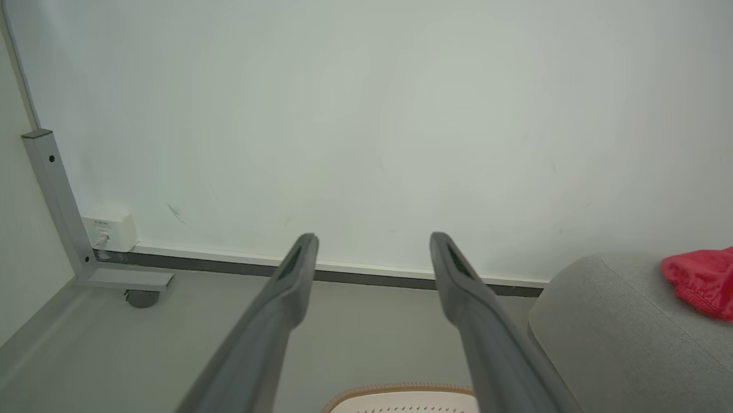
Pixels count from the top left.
What distance is the point at (350, 347) from the camera at? Tell me briefly. I'd say 641 mm.
Based on this photo, what's the distance between the point at (350, 347) and the point at (649, 213)? Tell me briefly. ~923 mm
Compare the depth of the point at (520, 305) and the point at (294, 378); which is closer to the camera? Tell me briefly. The point at (294, 378), I think.
Measure the straight-line distance from the point at (374, 82) to the point at (247, 207). Tell me briefly. roughly 407 mm
